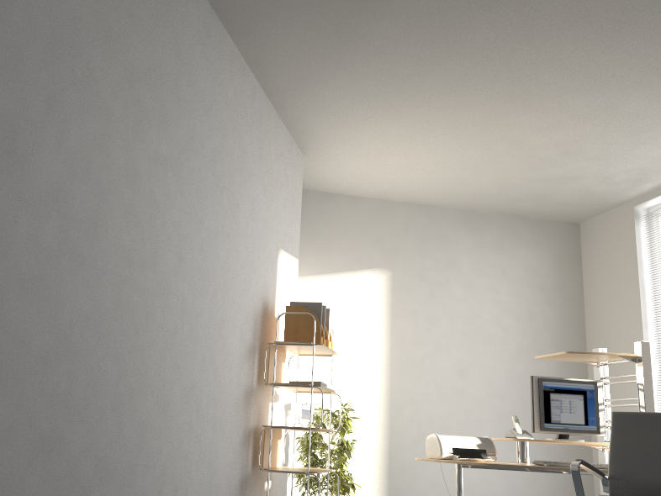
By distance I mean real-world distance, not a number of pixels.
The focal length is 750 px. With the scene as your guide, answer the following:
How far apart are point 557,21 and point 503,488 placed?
4.25m

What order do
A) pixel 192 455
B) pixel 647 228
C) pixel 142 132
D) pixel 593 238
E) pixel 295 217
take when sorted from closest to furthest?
pixel 142 132 < pixel 192 455 < pixel 295 217 < pixel 647 228 < pixel 593 238

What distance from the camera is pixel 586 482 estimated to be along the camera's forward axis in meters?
6.85

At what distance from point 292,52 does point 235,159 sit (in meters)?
0.71

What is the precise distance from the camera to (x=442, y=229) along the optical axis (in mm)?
7041

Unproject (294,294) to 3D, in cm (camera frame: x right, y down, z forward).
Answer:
(-27, 35, 561)

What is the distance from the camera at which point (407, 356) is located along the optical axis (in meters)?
6.66

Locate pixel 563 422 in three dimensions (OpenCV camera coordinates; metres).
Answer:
(1.57, 1.17, 5.14)

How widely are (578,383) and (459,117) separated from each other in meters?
2.00

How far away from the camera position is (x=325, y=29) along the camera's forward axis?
4.08m

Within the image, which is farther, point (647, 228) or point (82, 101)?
point (647, 228)

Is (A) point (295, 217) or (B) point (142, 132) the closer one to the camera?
(B) point (142, 132)

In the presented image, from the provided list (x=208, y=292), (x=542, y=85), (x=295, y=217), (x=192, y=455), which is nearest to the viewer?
(x=192, y=455)

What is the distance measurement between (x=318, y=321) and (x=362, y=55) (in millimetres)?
1669

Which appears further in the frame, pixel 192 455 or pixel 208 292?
pixel 208 292

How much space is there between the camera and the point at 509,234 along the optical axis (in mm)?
7226

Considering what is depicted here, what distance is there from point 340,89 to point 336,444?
3.07 m

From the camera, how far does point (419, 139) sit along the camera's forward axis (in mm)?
5552

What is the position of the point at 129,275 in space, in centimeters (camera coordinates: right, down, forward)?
(-80, 11, 295)

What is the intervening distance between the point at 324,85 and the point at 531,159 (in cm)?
198

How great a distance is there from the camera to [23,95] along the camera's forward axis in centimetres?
225

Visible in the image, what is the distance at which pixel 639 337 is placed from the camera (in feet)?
21.2

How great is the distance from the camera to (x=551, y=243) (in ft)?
24.0
